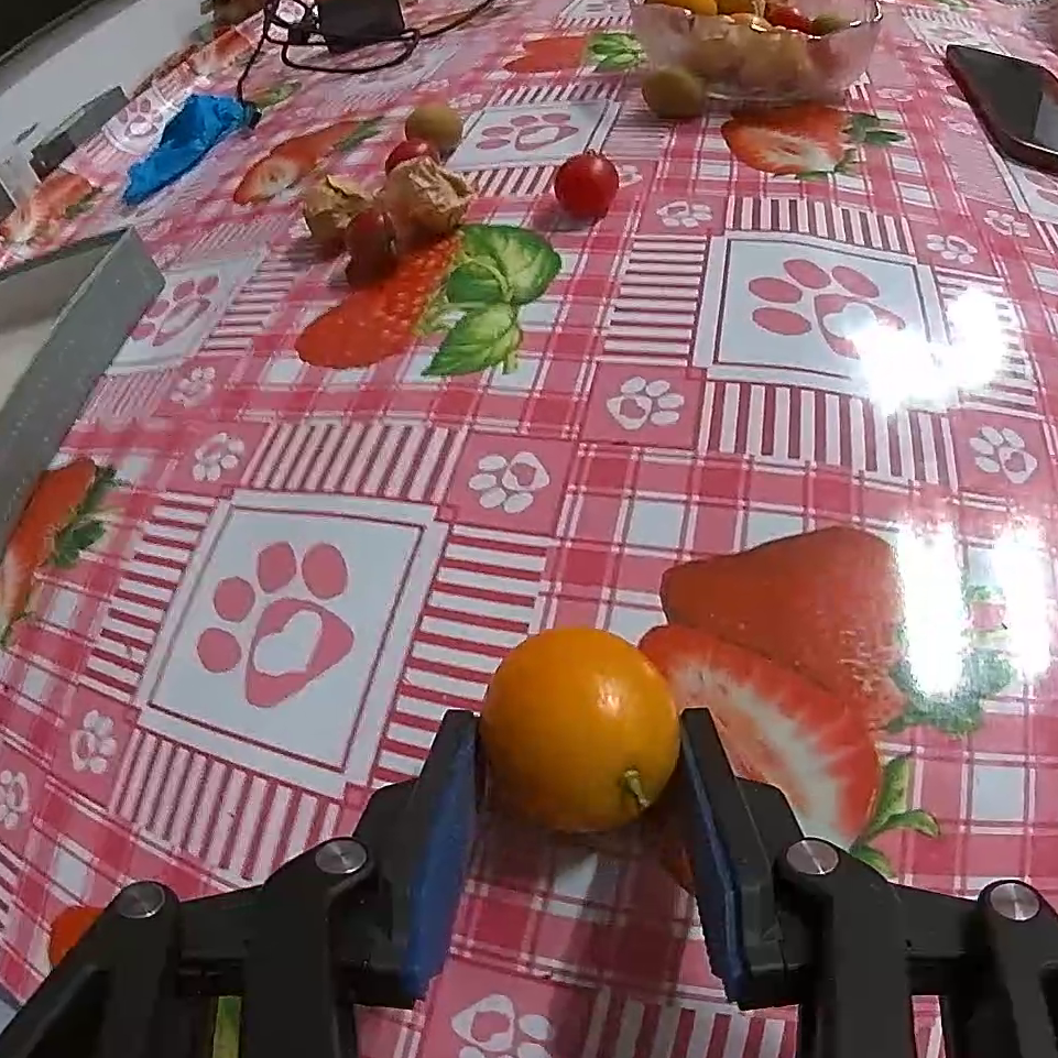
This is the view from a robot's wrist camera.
Question: Suppose the phone and the orange seen at <579, 727> were aligned directly in front of the lens, one behind the other. Which would be hidden, the orange seen at <579, 727> or the phone?
Answer: the phone

Question: To carry the glossy red tomato seen at <585, 185> over to the phone, should the arm head toward the left side of the frame?
Answer: no

Question: If the phone is handed over to where the glossy red tomato seen at <585, 185> sits, which way does it travel in the image, right or left?
Answer: left

